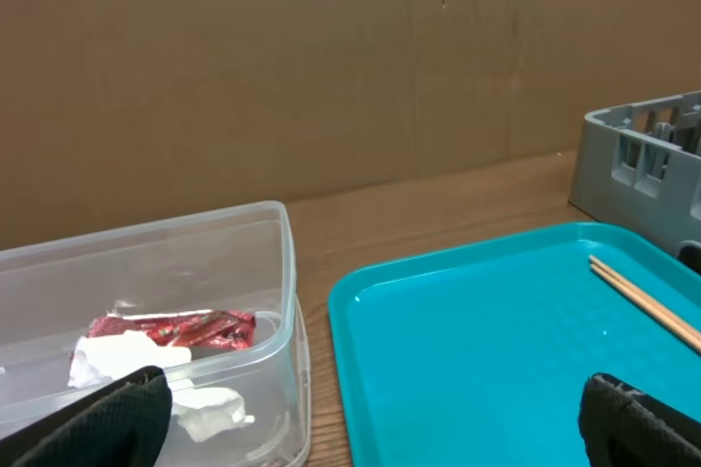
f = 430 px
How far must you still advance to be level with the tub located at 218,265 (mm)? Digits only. 244
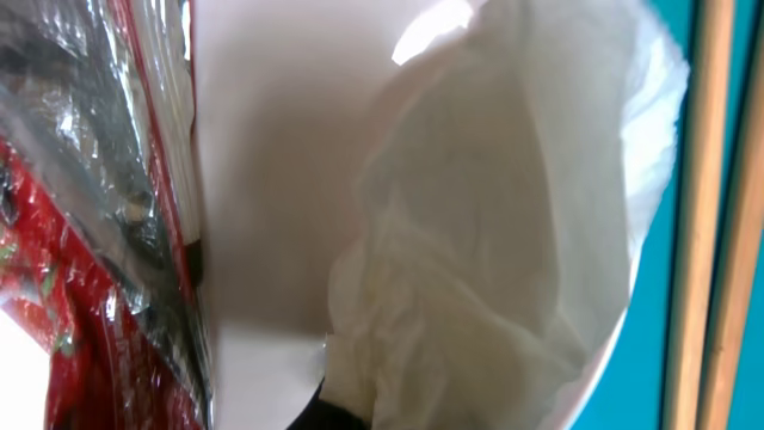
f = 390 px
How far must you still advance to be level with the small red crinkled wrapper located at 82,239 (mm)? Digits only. 12
